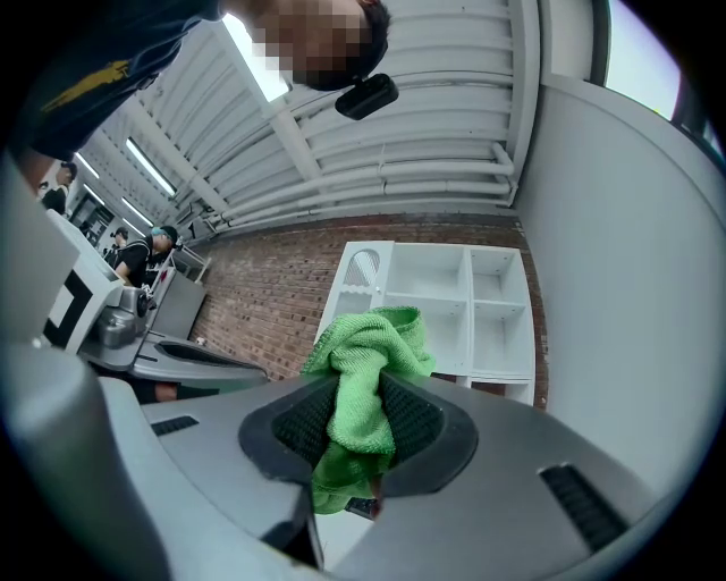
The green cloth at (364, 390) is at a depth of 9.4 centimeters.
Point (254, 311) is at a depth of 147.0 centimeters.
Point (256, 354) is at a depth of 124.4 centimeters.
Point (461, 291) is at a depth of 87.5 centimeters.
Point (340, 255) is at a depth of 146.4 centimeters.
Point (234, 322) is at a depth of 149.3 centimeters.
